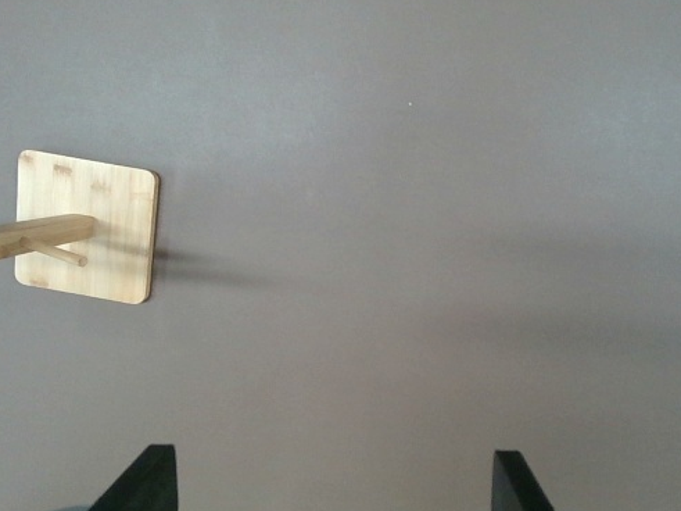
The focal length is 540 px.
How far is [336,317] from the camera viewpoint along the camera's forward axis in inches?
25.27

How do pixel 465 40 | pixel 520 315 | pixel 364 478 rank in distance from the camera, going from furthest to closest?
pixel 364 478, pixel 520 315, pixel 465 40

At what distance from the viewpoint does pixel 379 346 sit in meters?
0.643

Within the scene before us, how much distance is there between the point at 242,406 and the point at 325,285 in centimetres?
18.8

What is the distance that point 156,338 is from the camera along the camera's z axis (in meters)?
0.665

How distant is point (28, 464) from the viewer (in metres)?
0.708

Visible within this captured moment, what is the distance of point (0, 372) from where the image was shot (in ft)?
2.266

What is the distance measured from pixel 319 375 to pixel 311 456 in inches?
4.29

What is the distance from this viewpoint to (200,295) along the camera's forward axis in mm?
652

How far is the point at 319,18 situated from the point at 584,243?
0.388 m

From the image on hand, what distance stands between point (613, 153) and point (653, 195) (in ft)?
0.220

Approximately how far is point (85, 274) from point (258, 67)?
315 mm

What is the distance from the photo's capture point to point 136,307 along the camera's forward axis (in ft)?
2.170

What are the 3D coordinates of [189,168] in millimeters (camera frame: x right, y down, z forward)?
(-172, -99, 629)

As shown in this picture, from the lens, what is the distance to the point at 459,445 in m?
0.653

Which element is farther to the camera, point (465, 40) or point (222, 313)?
point (222, 313)

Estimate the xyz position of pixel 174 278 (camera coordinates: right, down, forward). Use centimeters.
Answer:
(-19.8, 2.8, 65.2)

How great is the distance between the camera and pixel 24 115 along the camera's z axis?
0.636 m

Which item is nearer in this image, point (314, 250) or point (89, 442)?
point (314, 250)

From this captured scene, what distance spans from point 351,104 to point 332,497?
1.589 ft

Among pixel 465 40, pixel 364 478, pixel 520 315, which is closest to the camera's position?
pixel 465 40

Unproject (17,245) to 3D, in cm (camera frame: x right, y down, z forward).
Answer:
(-29.5, -0.9, 50.6)

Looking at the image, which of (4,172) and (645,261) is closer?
(645,261)
